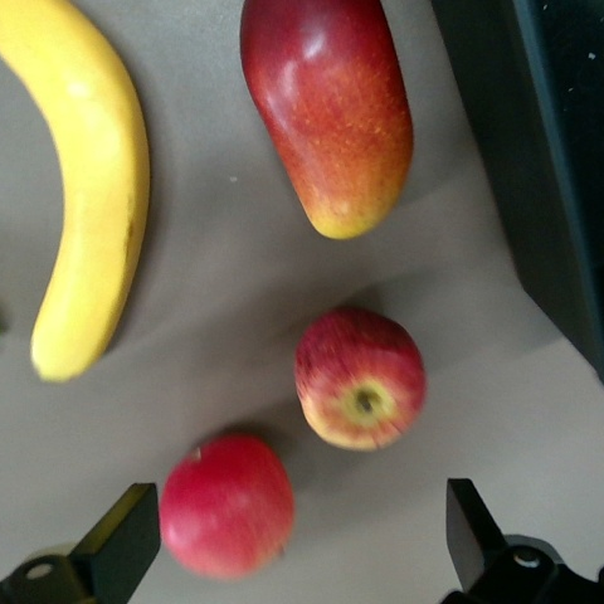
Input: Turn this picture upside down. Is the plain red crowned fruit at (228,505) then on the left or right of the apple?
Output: right
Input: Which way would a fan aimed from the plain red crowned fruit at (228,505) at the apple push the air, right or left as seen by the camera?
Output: right
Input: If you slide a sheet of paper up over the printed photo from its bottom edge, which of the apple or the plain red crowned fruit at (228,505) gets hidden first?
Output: the plain red crowned fruit
